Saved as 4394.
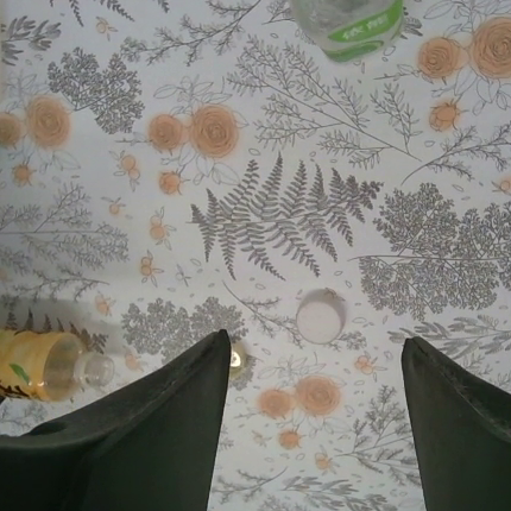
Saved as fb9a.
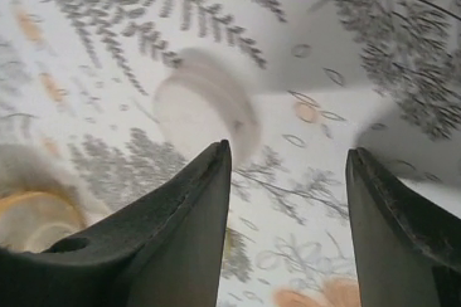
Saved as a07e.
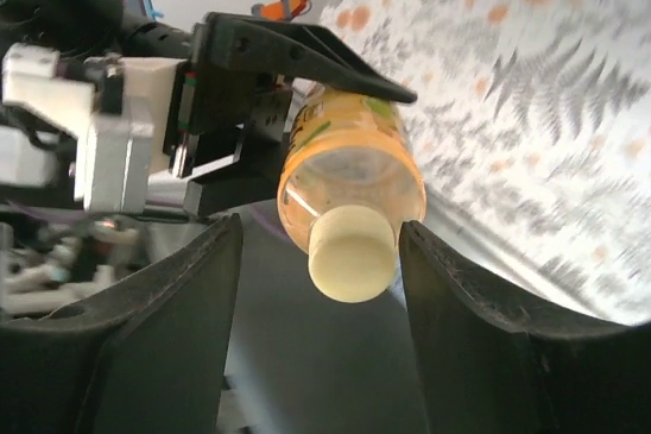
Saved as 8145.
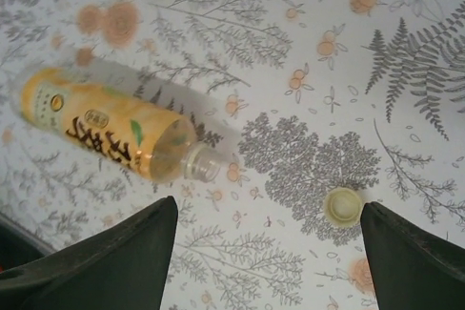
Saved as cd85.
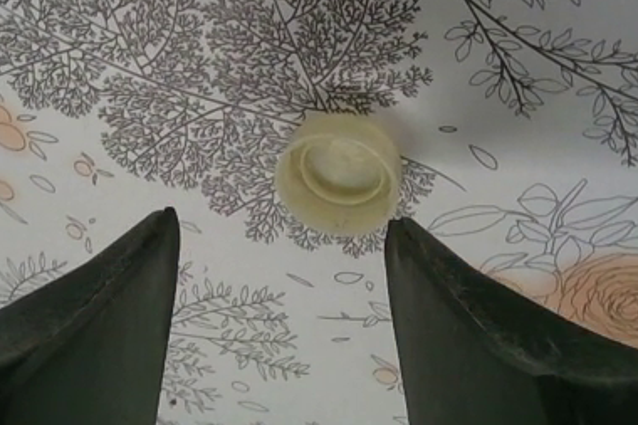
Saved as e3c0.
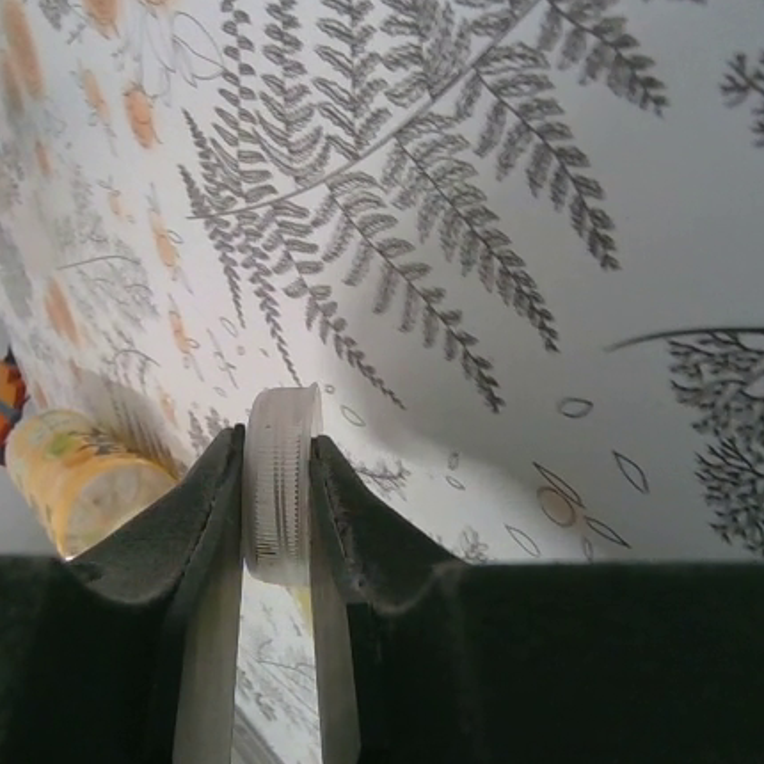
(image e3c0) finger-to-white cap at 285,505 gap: 2 cm.
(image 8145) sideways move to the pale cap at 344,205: 6 cm to the right.
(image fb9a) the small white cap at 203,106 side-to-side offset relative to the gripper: 3 cm to the left.
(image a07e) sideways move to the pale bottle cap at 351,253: 1 cm to the right.
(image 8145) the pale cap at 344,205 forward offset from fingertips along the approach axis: 8 cm.
